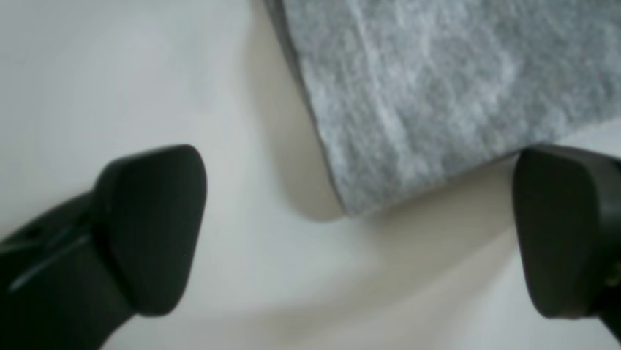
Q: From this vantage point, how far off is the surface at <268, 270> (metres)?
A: ~0.133 metres.
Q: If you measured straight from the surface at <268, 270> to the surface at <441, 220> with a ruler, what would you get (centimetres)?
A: ~5.9 centimetres.
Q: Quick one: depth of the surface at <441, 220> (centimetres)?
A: ~11.4 centimetres.
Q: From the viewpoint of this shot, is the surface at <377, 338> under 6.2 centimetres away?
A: No.
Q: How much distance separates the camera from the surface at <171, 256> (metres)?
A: ~0.092 metres.
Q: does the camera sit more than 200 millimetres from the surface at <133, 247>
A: No.
